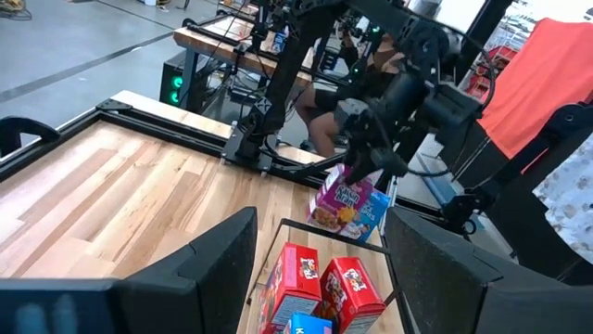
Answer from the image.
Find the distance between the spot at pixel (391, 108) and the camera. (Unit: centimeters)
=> 46.6 cm
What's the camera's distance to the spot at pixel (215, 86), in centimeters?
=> 269.6 cm
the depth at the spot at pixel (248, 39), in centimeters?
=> 185.3 cm
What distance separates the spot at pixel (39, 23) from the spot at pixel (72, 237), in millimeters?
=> 3943 mm
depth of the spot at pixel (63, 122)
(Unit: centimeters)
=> 204.4 cm
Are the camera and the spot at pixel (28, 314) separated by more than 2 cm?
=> yes
